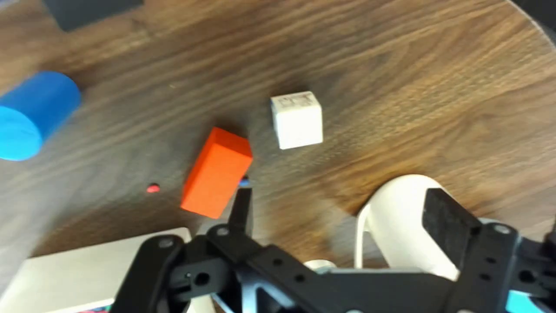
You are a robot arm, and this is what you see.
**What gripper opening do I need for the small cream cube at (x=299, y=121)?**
About 35 millimetres.

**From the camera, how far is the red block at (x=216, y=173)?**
It's roughly 228 millimetres from the lens.

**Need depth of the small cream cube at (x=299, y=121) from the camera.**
I'd estimate 221 millimetres.

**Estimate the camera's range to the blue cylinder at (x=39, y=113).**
Maybe 164 millimetres.

